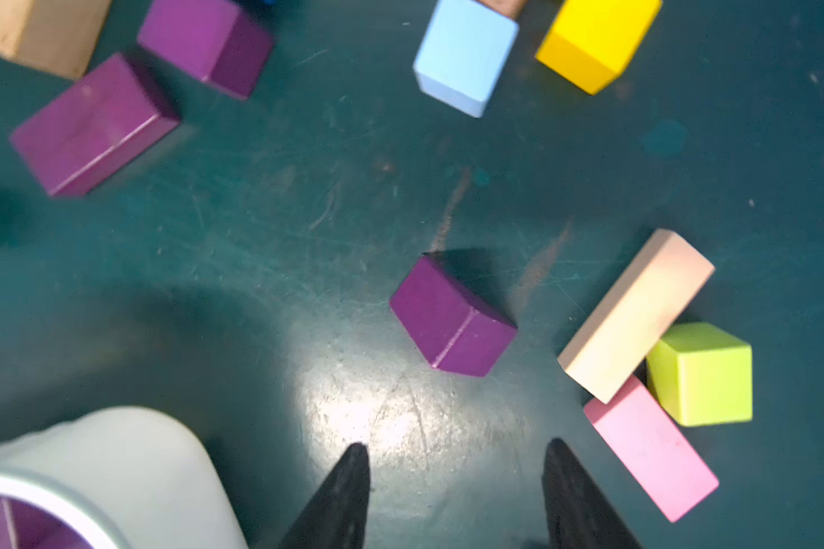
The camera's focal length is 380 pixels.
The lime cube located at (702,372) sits 5 inches from the gripper's fingertips.
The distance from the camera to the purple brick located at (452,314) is 6 inches.
